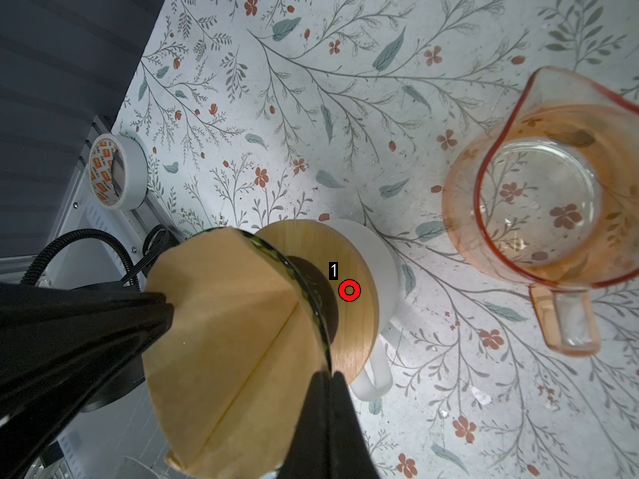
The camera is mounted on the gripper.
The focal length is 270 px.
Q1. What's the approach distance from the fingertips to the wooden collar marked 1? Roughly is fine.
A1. Roughly 6 cm.

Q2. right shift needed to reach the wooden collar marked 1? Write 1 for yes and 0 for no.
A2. 1

